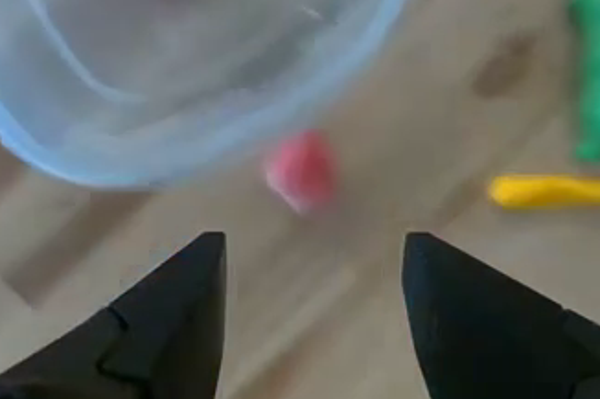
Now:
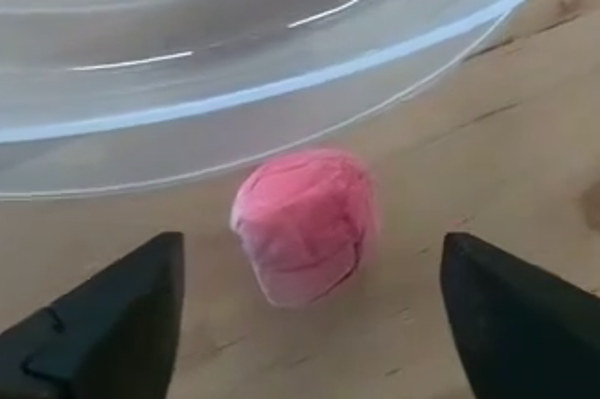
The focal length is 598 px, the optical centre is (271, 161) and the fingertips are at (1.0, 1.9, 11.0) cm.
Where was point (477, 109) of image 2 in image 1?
[402, 54]
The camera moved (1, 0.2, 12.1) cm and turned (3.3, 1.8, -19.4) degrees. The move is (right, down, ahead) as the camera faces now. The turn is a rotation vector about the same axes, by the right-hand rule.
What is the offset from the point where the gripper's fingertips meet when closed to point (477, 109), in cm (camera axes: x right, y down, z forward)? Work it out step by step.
In image 1: (402, 54)
Lens distortion: small
Without the rotation = (402, 54) rotated by (-3.3, -1.8, 19.4) degrees = (404, 135)
Shift in x = 404 - 477 = -73 px
Pixels from centre = 404 - 271 = 133 px
Depth = (focal length · move right - pixels from centre · move ahead) / shift = (598 · 1 - 133 · 12.1) / (-73) = (598 - 1609.3) / (-73) = -1011.3 / (-73) = 13.9 cm
Right of the camera = (x - centre x) · depth / focal length = (477 - 271) · 13.9 / 598 = 4.8 cm
Down from the camera = (y - centre y) · depth / focal length = (109 - 161) · 13.9 / 598 = -1.2 cm
Offset = (right, down, depth) - fingertips = (4.8, -1.2, 13.9) - (1.0, 1.9, 11.0) = (3.8, -3.1, 2.9) cm
Between the fingers? no
